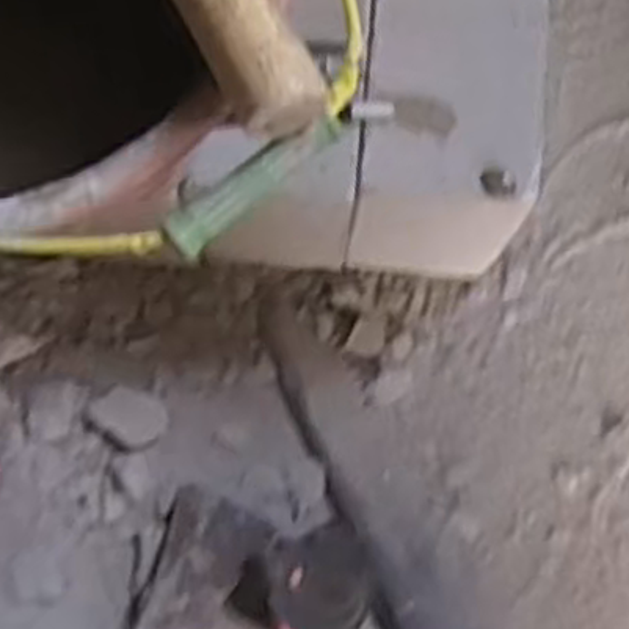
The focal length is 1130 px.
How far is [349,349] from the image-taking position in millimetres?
795

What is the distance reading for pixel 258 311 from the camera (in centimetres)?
79.5

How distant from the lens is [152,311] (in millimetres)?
791

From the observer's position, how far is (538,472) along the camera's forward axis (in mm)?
797

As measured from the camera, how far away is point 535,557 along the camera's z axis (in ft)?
2.588

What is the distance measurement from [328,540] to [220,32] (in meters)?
0.454

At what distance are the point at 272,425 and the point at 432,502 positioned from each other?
0.397 feet

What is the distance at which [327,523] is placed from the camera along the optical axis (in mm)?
776

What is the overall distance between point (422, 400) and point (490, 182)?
219 mm

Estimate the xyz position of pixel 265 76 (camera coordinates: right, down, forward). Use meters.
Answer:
(-0.016, -0.080, 0.374)

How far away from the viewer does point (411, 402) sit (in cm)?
79.8

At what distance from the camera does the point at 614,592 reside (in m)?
0.790

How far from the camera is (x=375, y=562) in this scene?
0.774m

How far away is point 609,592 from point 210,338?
32.2cm

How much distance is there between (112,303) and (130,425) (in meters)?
0.085

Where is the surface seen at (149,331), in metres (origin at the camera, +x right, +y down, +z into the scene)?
(-0.114, 0.011, 0.792)

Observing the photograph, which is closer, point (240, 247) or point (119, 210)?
point (119, 210)

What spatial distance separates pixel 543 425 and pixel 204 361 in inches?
9.47

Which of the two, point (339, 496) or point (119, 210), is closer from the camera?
point (119, 210)

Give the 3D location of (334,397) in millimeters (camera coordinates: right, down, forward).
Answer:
(14, 56, 790)

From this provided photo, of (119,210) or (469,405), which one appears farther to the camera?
(469,405)
